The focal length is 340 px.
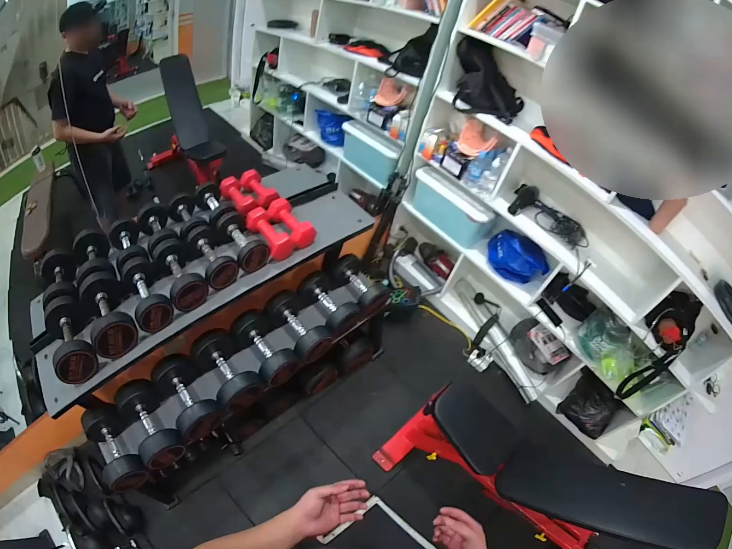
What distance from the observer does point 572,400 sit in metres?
1.47

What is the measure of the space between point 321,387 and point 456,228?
996 millimetres

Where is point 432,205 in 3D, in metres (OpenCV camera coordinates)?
(0.329, -0.352, 1.655)

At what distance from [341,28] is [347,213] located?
4.346ft

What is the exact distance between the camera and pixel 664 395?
1034 mm

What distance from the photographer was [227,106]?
3437 mm

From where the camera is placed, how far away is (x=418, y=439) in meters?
1.30

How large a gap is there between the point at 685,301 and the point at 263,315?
5.517 ft

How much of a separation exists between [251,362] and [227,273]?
356 mm

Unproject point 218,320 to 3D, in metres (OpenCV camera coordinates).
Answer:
(-0.547, 0.166, 1.154)

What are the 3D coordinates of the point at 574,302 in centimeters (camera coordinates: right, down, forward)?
(102.4, 13.1, 143.1)

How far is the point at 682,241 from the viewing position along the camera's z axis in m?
0.98

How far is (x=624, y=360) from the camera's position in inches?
45.34

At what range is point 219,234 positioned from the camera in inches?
43.21

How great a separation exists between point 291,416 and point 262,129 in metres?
2.34

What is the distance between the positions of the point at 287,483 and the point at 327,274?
0.91 m

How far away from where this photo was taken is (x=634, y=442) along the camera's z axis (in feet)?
4.43

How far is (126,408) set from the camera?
34.70 inches
